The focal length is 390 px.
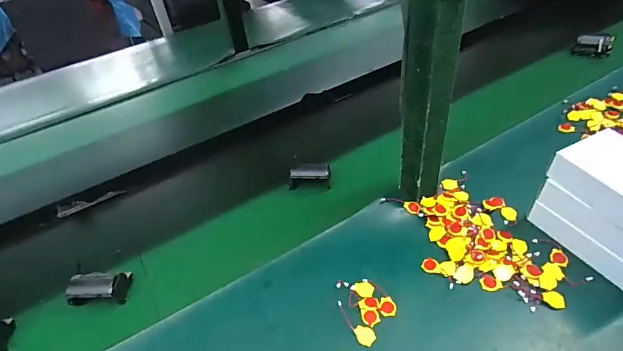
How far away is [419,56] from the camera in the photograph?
44.7 cm

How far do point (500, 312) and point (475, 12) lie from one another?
47.62 inches

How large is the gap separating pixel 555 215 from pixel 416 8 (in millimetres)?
326

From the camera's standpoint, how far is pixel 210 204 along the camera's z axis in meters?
0.781

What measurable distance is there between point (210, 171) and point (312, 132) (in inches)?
9.32

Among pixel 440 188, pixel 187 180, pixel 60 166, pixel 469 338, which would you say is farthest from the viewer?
pixel 60 166

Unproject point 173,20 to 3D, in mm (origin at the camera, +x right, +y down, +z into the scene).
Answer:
(-475, -530, 1327)

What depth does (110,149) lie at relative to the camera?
882 mm

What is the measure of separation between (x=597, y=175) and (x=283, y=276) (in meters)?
0.404

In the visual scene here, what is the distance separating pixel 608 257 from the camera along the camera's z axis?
0.464 meters

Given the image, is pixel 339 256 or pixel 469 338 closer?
pixel 469 338

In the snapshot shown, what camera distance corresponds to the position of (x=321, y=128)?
0.859 m

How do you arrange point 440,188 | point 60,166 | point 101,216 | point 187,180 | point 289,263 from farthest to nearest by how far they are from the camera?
point 60,166
point 187,180
point 101,216
point 440,188
point 289,263

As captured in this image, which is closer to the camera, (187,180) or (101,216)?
(101,216)

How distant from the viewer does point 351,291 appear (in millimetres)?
487

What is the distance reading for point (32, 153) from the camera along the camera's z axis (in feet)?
2.733

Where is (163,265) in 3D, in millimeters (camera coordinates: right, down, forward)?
(-218, 132, 568)

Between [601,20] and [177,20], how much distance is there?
5.122 feet

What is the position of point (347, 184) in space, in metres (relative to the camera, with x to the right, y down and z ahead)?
(0.060, 0.015, 0.651)

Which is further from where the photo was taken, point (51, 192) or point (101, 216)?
point (51, 192)

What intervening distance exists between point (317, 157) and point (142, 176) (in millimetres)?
359

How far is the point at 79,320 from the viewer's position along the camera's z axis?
1.692ft

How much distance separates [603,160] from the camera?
466mm
